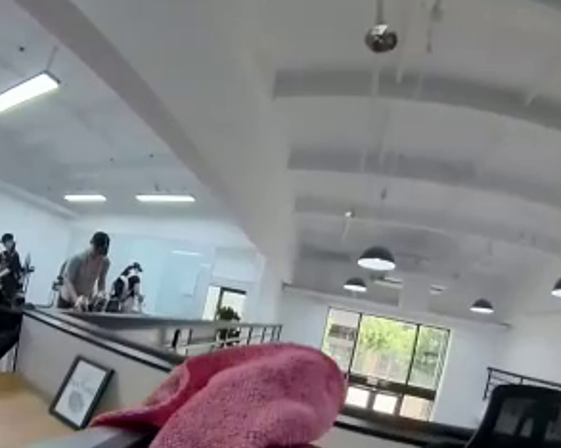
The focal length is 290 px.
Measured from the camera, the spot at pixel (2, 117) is 129.0 inches away.
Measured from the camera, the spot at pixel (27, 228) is 175.5 inches away.
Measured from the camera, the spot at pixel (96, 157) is 183.7 inches away.
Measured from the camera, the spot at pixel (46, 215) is 189.3 inches away.
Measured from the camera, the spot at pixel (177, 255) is 192.5 inches away.
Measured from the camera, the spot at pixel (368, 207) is 214.5 inches away.
